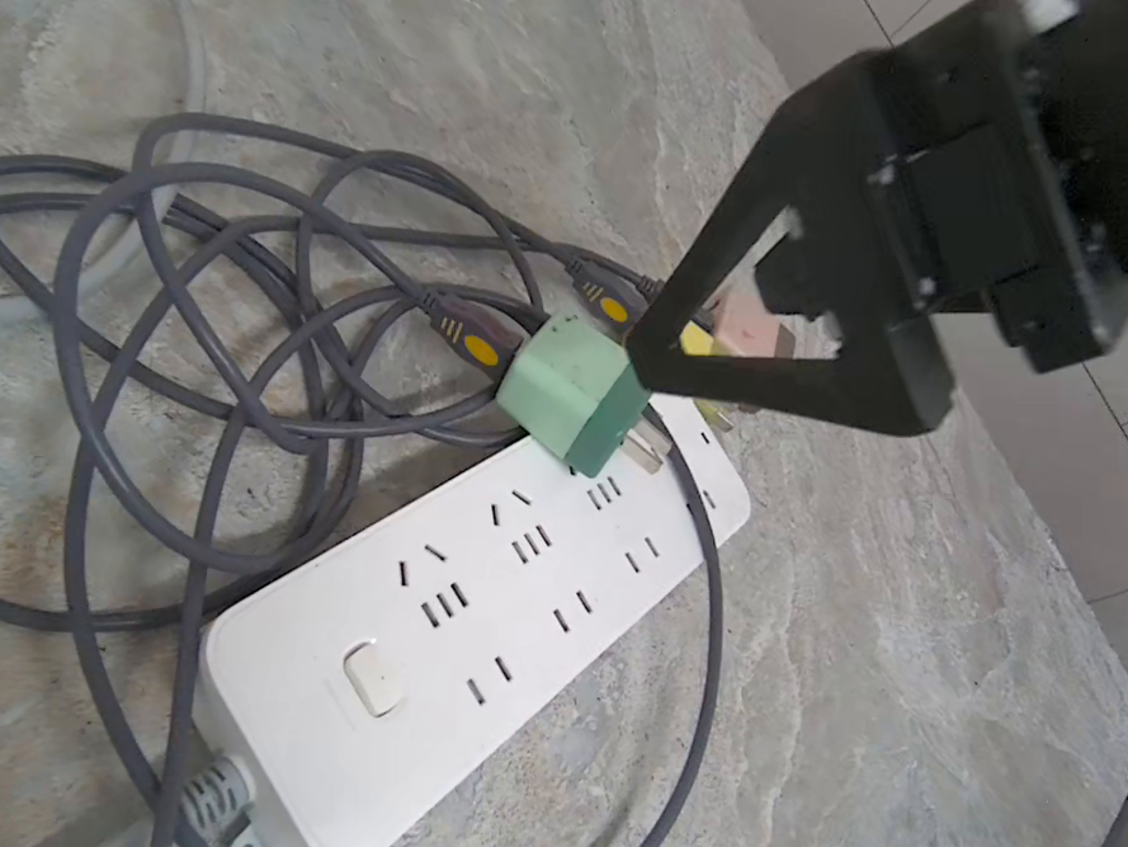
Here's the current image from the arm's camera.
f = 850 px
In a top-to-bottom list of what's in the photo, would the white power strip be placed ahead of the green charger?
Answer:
No.
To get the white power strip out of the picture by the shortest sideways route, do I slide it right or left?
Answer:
Left.
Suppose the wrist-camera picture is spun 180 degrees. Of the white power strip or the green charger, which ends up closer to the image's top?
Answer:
The white power strip.
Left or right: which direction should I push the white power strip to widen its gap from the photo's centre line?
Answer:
Left.
